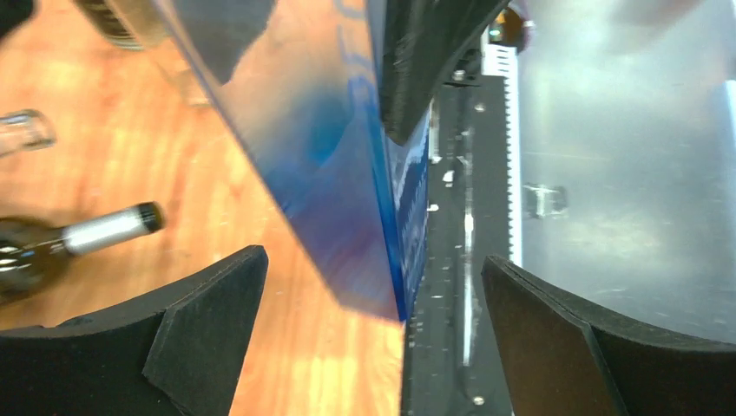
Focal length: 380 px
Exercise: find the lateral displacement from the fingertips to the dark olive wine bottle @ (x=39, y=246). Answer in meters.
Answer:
It's 0.274 metres left.
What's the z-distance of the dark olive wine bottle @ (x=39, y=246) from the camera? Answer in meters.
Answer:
It's 0.301 metres away.
